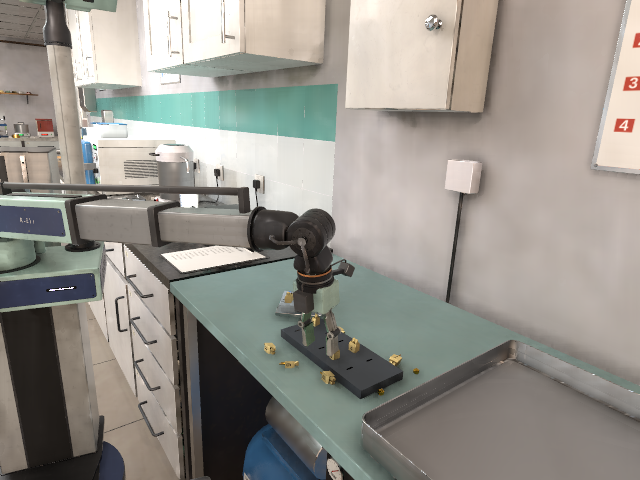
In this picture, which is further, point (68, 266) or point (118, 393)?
point (118, 393)

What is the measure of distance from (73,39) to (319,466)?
400.5 cm

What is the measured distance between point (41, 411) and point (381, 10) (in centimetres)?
154.1

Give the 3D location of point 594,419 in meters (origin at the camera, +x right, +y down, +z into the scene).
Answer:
(0.469, 0.307, 0.723)

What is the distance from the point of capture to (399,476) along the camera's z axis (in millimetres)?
579

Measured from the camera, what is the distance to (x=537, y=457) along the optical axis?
635 millimetres

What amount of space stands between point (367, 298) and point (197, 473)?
0.872 metres

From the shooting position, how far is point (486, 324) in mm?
1061

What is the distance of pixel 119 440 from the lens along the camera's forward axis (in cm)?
182.8

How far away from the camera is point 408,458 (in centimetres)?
62.3

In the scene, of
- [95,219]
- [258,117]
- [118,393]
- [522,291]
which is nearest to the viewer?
[95,219]

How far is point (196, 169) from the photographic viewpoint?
8.572 feet

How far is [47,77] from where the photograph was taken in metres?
7.139

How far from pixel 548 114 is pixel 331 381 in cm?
73.9

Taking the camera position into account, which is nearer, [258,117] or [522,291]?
[522,291]

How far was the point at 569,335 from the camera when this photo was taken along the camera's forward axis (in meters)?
0.962

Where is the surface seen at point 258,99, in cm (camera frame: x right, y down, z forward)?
(-27.9, -63.8, 192.0)

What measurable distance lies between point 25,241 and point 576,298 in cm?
130.1

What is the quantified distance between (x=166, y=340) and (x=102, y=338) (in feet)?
5.015

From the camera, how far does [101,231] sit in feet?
2.821

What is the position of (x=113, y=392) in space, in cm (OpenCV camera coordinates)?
(-104.3, 77.1, 213.7)

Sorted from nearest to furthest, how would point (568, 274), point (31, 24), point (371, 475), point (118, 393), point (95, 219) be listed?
point (371, 475)
point (95, 219)
point (568, 274)
point (118, 393)
point (31, 24)

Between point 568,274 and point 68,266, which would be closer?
point 568,274
